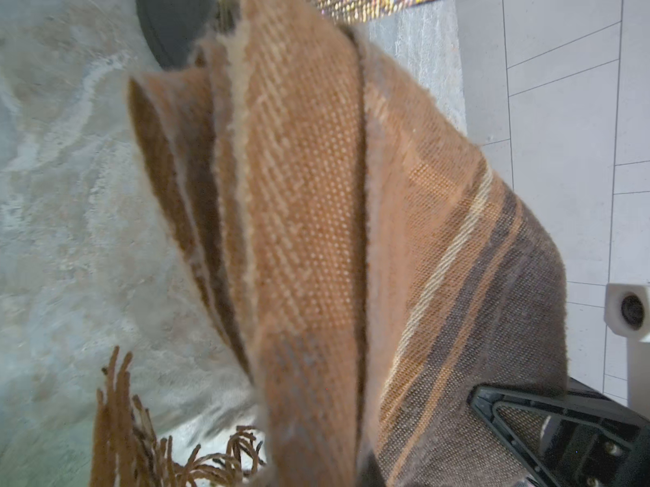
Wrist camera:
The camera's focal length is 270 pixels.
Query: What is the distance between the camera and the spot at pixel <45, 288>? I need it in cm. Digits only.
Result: 16
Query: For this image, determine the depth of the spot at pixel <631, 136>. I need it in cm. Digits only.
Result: 37
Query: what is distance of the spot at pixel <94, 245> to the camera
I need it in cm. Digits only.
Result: 18
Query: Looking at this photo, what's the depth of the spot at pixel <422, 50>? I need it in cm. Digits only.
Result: 36
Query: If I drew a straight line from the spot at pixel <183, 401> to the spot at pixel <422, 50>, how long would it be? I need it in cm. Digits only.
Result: 45
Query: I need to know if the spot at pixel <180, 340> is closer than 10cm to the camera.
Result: No.
